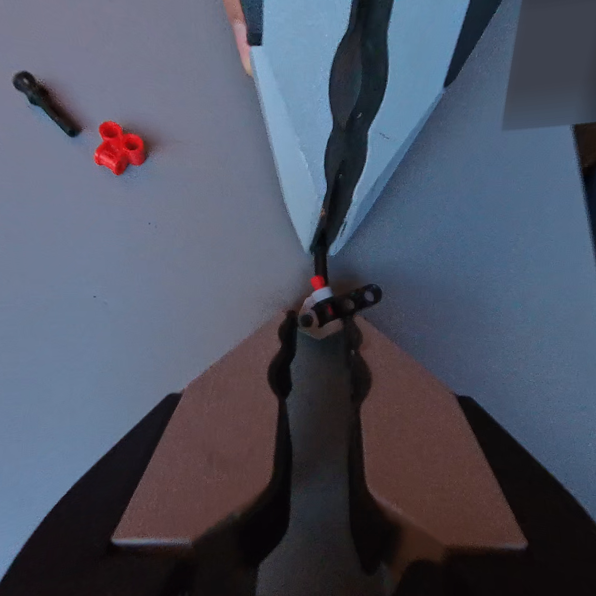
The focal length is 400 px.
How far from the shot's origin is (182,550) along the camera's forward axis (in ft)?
0.19

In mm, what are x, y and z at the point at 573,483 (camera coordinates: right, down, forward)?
(121, 82, 156)

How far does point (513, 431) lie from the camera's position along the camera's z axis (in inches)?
6.25

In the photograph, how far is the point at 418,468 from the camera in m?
0.07

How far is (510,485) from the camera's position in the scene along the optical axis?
6.6 cm

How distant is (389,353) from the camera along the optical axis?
0.11 metres

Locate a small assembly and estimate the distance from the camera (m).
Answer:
(323, 307), 0.142 m

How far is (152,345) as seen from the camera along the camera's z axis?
0.14 meters

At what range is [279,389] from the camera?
0.10 meters

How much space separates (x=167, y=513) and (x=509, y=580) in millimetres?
55

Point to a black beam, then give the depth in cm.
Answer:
(354, 298), 14.3 cm

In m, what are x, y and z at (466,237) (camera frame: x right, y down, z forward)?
(0.078, -0.026, 0.184)

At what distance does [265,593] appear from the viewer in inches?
4.83

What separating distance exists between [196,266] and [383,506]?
0.12m
